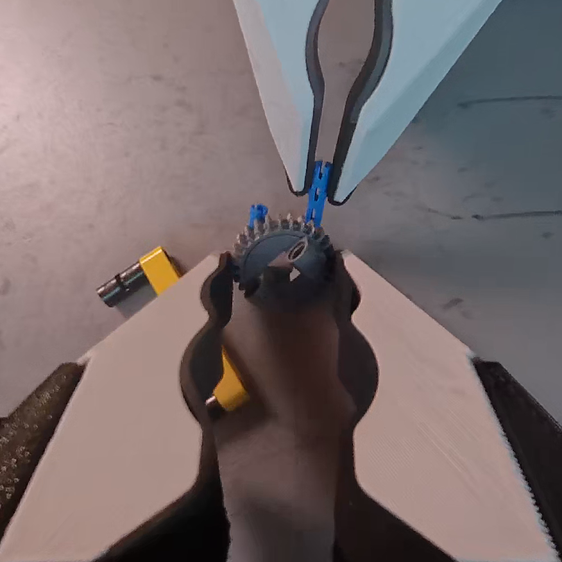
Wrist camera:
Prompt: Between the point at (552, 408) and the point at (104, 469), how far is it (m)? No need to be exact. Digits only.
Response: 0.12

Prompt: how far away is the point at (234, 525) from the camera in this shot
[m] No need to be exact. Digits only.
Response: 0.14

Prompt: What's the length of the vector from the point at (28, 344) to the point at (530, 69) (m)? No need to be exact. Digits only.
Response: 0.18

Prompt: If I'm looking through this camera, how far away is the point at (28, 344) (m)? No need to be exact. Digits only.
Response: 0.17

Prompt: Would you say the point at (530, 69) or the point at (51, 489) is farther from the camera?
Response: point at (530, 69)

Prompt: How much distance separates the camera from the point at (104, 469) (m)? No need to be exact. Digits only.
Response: 0.07

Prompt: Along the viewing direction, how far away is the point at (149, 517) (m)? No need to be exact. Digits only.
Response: 0.07

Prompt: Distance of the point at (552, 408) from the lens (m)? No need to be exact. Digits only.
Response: 0.13

